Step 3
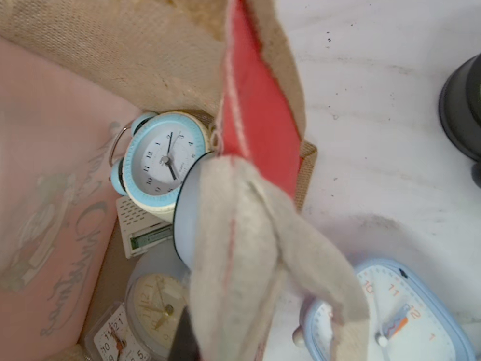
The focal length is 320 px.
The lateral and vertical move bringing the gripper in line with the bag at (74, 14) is 5 cm to the left and 7 cm up.
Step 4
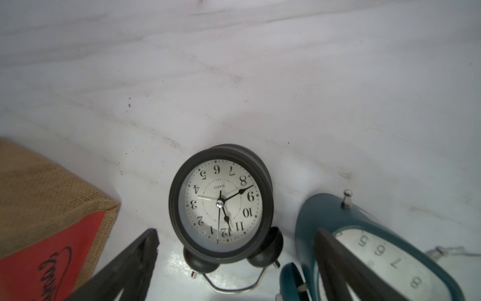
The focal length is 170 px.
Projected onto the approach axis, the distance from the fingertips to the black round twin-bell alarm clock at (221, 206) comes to 3 cm.
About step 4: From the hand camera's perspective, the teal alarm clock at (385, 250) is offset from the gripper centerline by 2 cm down.
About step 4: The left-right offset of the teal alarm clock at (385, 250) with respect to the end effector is 10 cm to the right.
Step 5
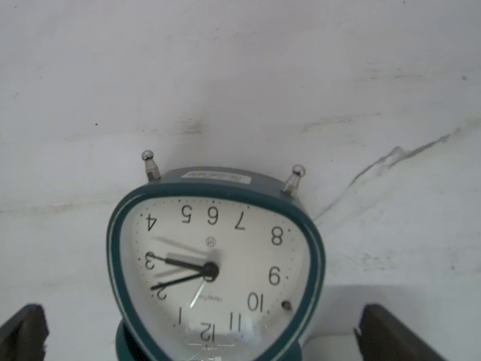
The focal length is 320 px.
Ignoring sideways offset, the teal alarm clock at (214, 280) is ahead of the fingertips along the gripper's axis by 3 cm.
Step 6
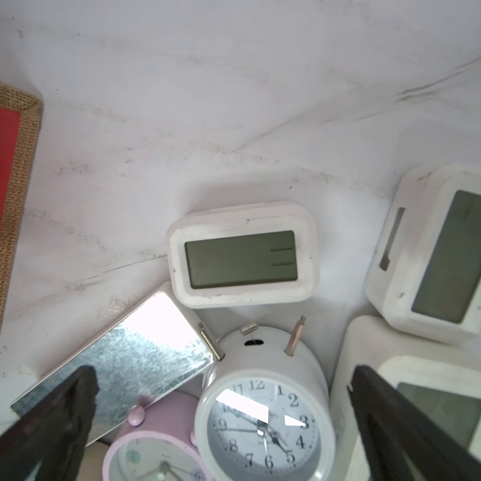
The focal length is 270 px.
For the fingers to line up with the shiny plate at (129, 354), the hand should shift 7 cm to the left.
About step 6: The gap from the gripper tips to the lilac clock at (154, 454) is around 15 cm.
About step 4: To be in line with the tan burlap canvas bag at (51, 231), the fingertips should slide 15 cm to the left.
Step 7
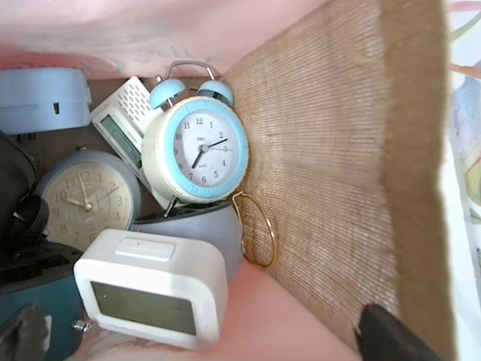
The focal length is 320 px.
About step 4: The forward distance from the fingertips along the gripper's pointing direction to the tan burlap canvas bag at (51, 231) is 3 cm.
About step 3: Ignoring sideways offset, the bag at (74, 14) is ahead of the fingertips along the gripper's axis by 8 cm.
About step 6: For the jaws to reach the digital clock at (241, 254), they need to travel 1 cm to the right, 1 cm up and 7 cm forward.
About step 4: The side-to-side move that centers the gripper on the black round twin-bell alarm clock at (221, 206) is 1 cm to the left.
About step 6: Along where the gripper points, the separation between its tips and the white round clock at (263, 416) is 4 cm.
